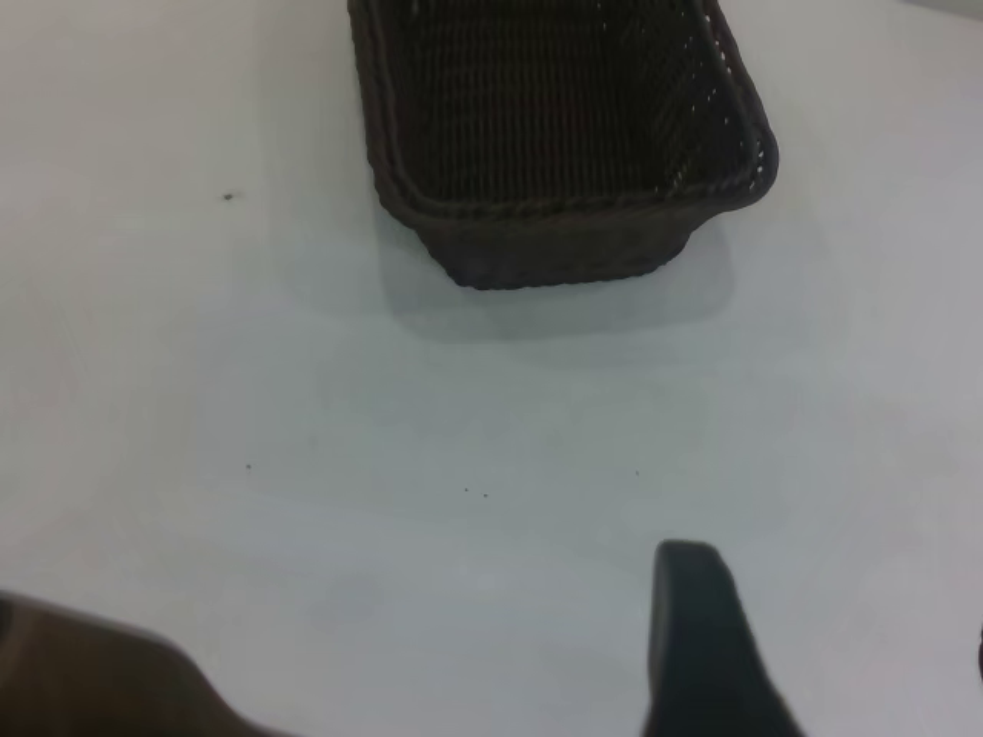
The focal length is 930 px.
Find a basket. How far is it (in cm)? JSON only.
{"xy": [553, 140], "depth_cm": 57.6}
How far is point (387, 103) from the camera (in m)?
0.45
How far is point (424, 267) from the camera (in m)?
0.53
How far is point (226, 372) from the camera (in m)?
0.49
